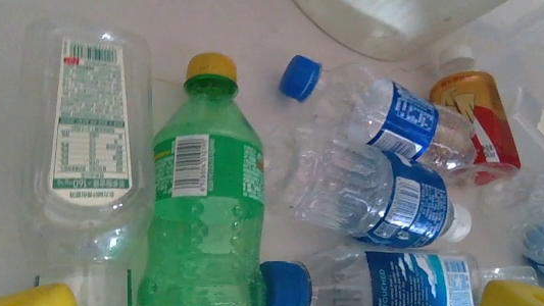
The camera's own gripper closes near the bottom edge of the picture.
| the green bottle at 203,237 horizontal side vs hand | left |
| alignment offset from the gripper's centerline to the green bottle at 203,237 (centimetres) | 3.3 left; 4.2 down |
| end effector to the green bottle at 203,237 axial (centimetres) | 8.0 |
